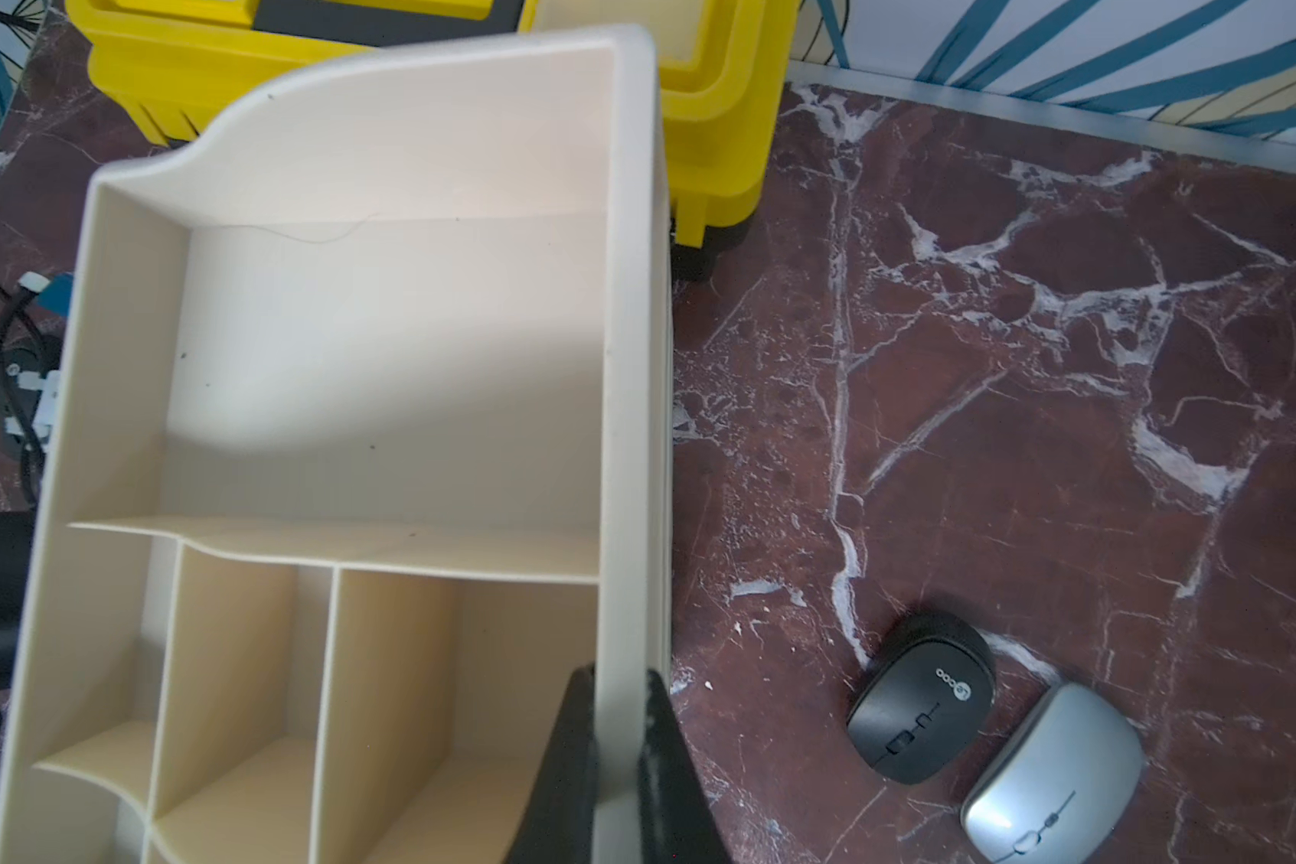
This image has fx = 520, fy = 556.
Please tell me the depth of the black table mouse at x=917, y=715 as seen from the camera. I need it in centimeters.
About 30.5 cm from the camera.
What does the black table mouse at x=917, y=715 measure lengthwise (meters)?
It measures roughly 0.100 m.
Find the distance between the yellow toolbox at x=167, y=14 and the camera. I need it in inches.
Its depth is about 9.8 in.
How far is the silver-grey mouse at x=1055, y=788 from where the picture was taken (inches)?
11.6 in from the camera.
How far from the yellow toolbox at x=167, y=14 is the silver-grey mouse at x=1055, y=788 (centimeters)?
The distance is about 60.7 cm.
